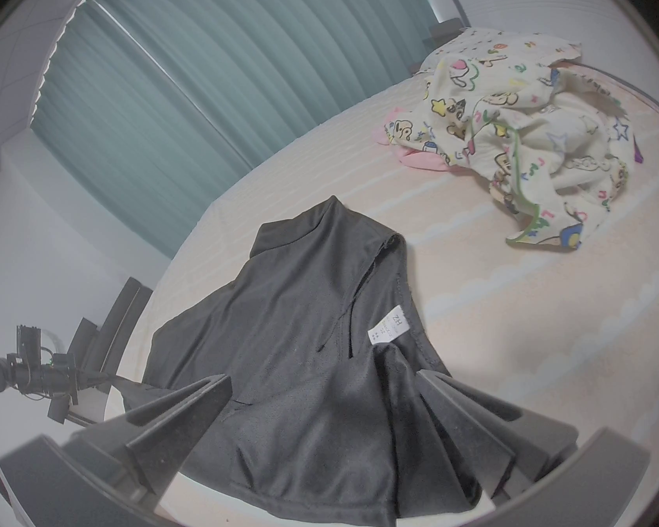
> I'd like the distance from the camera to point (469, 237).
170 mm
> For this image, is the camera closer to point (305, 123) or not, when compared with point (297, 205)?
nope
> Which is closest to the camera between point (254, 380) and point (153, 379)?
point (254, 380)
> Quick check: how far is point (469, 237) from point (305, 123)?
1466 mm
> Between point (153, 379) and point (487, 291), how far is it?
563 mm
